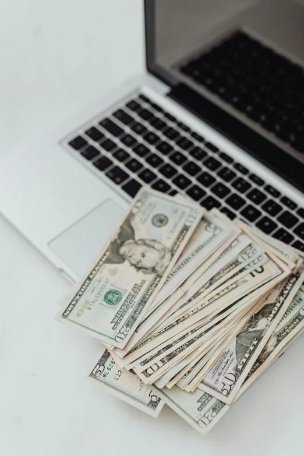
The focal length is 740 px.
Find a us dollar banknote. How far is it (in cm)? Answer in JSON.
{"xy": [131, 267], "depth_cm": 64.6}
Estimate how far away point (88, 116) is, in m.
0.73
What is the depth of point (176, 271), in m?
0.64
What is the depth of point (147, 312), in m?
0.62
